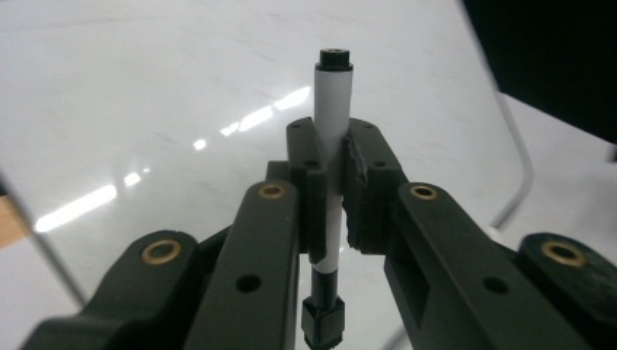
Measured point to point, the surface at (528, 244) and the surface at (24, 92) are 208 mm apart.
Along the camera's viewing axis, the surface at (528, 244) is 65 mm out.
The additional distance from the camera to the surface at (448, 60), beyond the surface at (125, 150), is 139 mm.
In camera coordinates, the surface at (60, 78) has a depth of 158 mm.
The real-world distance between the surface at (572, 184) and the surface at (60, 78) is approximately 517 mm.
